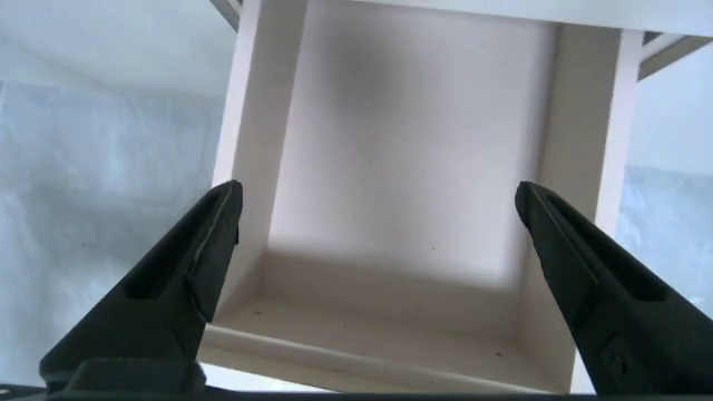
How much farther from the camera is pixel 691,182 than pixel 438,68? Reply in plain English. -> Pixel 691,182 is farther by 31.4 centimeters.
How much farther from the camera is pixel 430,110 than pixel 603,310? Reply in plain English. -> Pixel 430,110 is farther by 33.6 centimeters.
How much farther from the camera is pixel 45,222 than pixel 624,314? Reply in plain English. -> Pixel 45,222 is farther by 80.8 centimeters.
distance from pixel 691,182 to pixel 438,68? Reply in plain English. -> They're about 67.7 centimeters apart.
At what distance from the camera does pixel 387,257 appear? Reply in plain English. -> 43.9 centimeters, roughly.
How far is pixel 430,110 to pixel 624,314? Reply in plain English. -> I get 36.7 centimeters.
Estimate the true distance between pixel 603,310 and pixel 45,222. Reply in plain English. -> Roughly 114.5 centimeters.
